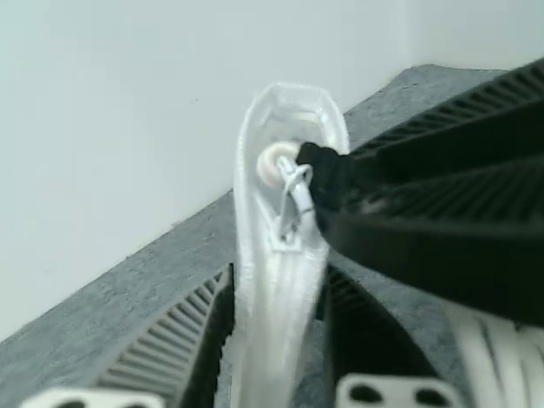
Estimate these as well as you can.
The z-distance from the camera to the spot at pixel <42, 276> is 42.6 centimeters.
For the spot at pixel <362, 40> versus the spot at pixel <442, 136>, the deeper object is the spot at pixel <362, 40>.
Seen from the camera, the spot at pixel <299, 11> lies at a depth of 54.6 centimeters.
